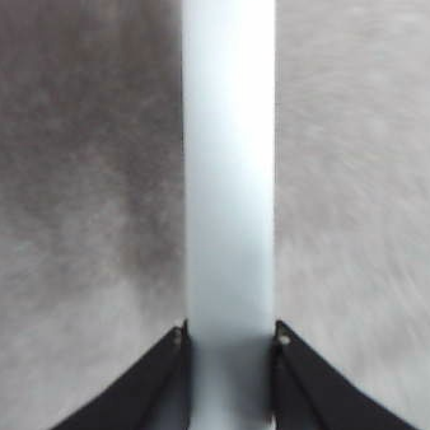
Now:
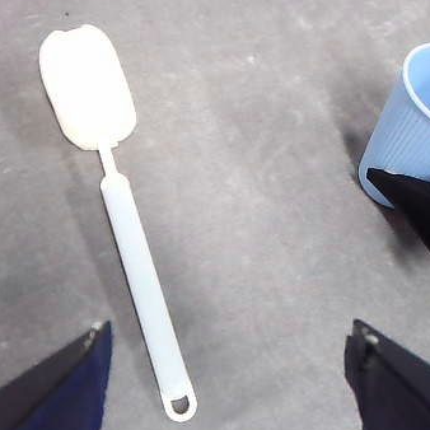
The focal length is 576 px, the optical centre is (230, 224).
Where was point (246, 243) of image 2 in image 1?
[381, 97]
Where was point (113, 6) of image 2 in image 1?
out of view
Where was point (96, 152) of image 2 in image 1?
out of view
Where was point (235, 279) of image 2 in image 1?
[360, 159]
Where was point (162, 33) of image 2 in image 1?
out of view
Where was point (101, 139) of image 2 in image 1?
out of view
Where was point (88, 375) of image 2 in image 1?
on the gripper
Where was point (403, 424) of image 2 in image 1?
on the gripper
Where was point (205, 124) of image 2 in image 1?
out of view
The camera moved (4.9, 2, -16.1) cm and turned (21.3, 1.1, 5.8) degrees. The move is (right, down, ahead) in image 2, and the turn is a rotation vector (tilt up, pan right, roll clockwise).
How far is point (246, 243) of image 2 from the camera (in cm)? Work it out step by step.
Match in image 1: (381, 97)
Lens distortion: small
With the camera's turn undone = (381, 97) rotated by (-21.3, -1.1, -5.8) degrees = (364, 300)
Shift in x = 364 − 246 = 118 px
Pixels from centre = 364 − 230 = 134 px
Depth = (focal length × move right − pixels from centre × move ahead) / shift = (576 × 4.9 − 134 × (-16.1)) / 118 = (2822.4 − (-2157.4)) / 118 = 4979.8 / 118 = 42.2 cm
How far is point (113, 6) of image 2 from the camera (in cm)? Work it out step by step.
Match in image 1: out of view, so can't triangulate
Depth by eye ≈ 50.5 cm
